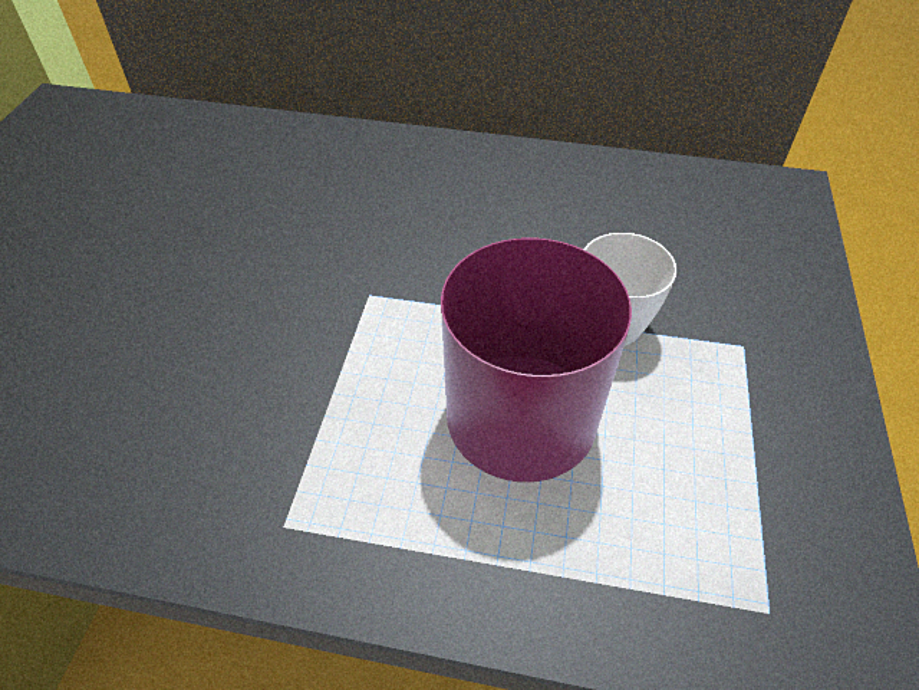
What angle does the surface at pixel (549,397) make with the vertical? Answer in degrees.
1°
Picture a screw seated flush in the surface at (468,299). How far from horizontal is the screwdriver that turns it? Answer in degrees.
1°
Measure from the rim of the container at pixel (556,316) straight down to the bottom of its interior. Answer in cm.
11.6 centimeters
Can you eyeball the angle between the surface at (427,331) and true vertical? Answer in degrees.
90°
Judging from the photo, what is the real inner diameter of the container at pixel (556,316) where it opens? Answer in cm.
11.0 centimeters
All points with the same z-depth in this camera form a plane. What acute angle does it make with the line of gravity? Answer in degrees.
50°
